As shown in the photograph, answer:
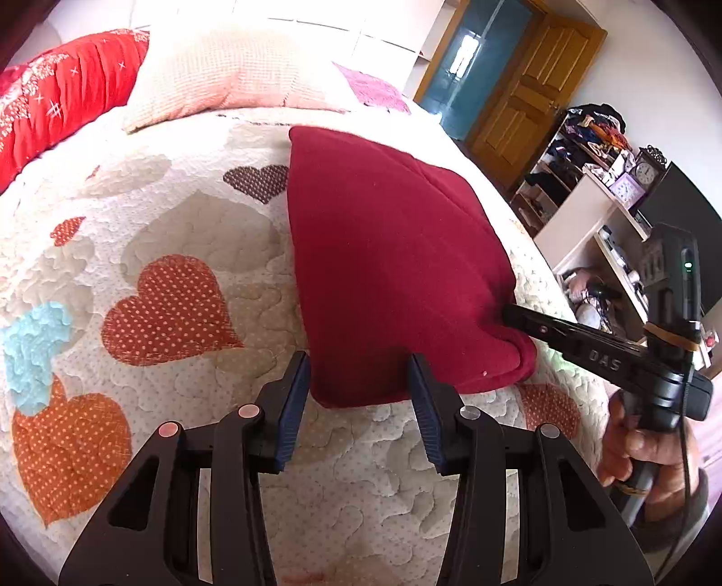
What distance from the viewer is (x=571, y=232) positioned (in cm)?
116.1

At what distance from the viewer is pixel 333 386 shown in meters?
0.133

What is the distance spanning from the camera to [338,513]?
0.356 ft

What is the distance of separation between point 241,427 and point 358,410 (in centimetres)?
8.9

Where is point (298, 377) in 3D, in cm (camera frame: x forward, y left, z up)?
(10.0, 2.2, -3.1)

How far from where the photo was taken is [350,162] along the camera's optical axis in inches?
8.01

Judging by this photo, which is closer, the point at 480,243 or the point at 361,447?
the point at 361,447

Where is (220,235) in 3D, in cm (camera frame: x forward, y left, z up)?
(19.4, 10.6, 4.6)

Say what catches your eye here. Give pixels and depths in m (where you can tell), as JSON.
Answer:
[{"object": "dark red garment", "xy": [387, 257], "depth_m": 0.160}, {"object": "red quilted blanket", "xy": [59, 104]}, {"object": "heart-patterned quilt", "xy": [171, 252], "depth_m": 0.170}, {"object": "wooden door", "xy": [528, 85], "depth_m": 1.678}, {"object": "pink pillow", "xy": [225, 76], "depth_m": 0.269}]

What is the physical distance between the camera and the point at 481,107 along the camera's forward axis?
2.366 meters

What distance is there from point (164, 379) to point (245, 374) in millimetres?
47

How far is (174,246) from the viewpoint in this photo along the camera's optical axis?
0.173m

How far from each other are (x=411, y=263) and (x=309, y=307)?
0.215 feet

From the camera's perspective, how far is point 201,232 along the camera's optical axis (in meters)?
0.189

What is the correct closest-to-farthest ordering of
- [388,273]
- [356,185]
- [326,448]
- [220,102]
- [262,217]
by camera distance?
1. [326,448]
2. [388,273]
3. [356,185]
4. [262,217]
5. [220,102]

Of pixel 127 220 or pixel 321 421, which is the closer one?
pixel 321 421

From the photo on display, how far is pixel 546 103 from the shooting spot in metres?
1.535

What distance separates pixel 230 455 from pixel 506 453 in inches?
3.06
